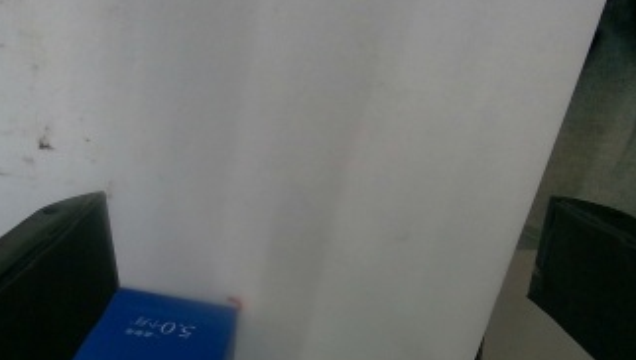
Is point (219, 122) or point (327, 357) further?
point (327, 357)

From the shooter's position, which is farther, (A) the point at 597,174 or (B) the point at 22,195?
(A) the point at 597,174

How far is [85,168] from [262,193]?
9.7cm

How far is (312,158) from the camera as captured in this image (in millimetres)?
222

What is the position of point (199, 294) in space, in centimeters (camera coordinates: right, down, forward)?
(-7.0, 6.8, 24.6)

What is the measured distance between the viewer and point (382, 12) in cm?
20.2

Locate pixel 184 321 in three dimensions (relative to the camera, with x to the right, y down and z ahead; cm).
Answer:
(-7.3, 7.7, 22.5)

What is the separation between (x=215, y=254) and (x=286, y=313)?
0.055 meters

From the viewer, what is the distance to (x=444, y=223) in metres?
0.234

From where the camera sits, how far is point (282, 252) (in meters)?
0.238

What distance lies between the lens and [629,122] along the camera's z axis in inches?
12.83

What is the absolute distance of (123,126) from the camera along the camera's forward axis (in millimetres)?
215

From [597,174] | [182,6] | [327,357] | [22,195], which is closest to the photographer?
[182,6]

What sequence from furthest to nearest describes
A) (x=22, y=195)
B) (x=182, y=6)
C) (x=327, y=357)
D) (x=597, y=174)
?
1. (x=597, y=174)
2. (x=327, y=357)
3. (x=22, y=195)
4. (x=182, y=6)

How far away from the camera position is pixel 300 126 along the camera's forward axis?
0.711 ft

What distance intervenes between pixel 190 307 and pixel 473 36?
203 mm

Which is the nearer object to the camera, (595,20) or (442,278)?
(595,20)

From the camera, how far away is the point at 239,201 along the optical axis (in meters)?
0.228

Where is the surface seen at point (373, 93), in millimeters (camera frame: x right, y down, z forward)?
(26, -42, 212)

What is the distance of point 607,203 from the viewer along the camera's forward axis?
13.07 inches

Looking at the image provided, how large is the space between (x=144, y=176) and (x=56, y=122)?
2.10 inches

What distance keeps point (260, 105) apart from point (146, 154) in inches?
2.63

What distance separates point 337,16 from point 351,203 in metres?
0.093
